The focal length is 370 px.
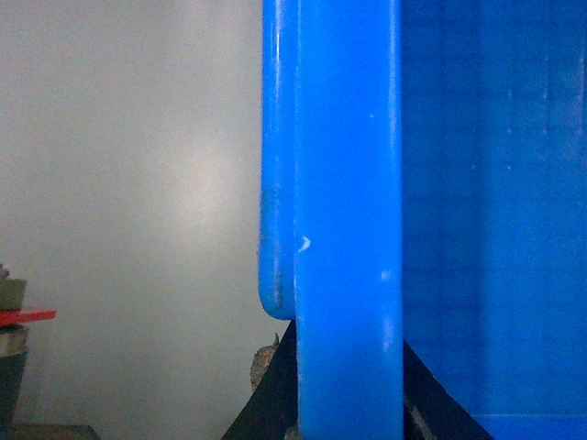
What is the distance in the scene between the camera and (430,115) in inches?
8.75

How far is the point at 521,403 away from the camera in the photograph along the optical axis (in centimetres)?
21.4

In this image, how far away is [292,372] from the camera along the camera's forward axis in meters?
0.078

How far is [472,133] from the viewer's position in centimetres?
21.9

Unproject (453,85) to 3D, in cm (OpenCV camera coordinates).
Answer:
(9.0, -8.6, 22.1)

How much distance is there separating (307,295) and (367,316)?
0.011m

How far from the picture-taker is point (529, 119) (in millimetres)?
219

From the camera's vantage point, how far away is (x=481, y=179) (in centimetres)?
21.9

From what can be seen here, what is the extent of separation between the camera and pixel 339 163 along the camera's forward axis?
0.063 meters

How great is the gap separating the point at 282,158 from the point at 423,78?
0.179 m

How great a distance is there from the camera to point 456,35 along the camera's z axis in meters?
0.222

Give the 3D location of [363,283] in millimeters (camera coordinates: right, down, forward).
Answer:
(10, 9, 62)

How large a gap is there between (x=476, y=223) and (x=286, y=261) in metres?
0.174

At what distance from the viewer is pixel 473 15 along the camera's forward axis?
0.223 meters

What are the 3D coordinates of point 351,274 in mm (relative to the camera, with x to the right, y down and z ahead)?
(8, 8, 63)

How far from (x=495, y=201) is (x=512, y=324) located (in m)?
0.073

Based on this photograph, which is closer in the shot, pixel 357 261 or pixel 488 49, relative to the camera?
pixel 357 261

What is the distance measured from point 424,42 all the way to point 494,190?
0.099m

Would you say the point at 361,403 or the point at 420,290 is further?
the point at 420,290

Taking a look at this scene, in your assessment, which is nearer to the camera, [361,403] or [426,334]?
[361,403]
